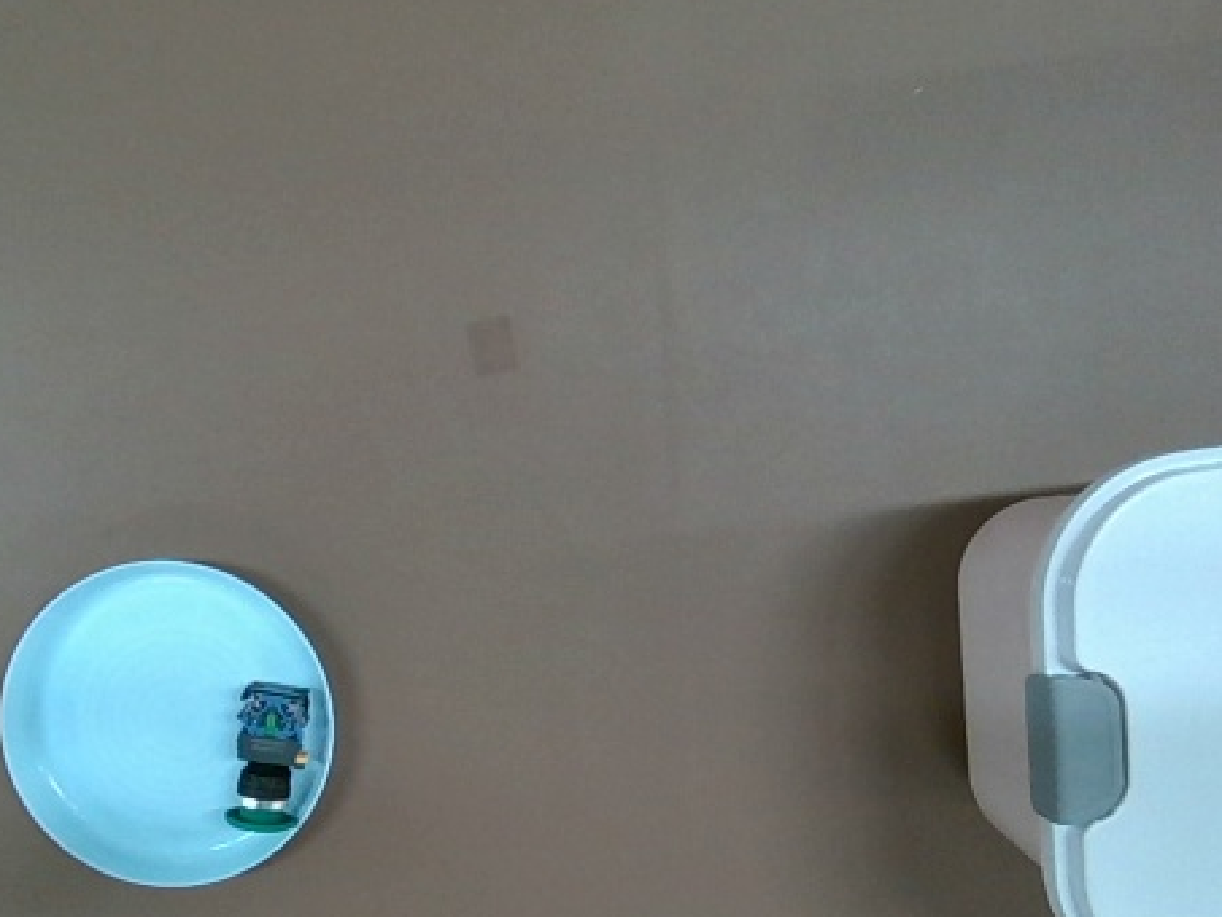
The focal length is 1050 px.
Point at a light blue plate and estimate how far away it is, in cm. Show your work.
Location: (128, 672)
Edge pixels: (49, 606), (285, 842)
Span in the image = √((285 − 49)² + (842 − 606)²) = 334 px
Physical span ≈ 18.5 cm
Distance from the camera = focal length × physical span ÷ span in the image = 1050 × 18.5 ÷ 334 = 58.2 cm
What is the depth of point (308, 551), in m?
0.585
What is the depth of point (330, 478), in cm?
58.0
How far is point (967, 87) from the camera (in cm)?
55.7
